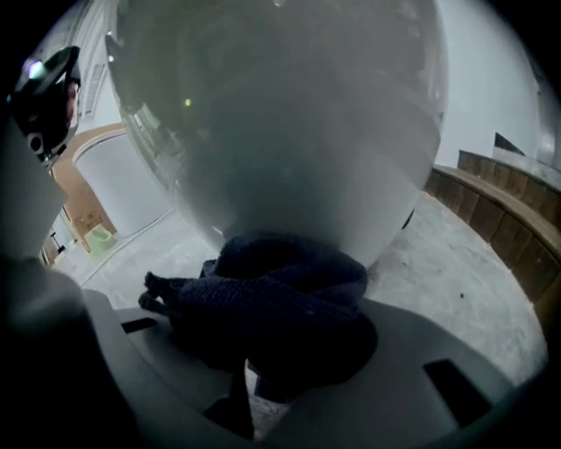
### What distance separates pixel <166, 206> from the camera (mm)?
Roughly 519 mm

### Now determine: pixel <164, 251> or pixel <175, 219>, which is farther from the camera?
Pixel <175, 219>

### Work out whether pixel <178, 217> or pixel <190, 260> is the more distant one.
Pixel <178, 217>

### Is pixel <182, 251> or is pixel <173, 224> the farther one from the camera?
Pixel <173, 224>

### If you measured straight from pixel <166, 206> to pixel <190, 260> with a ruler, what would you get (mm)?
Roughly 490 mm

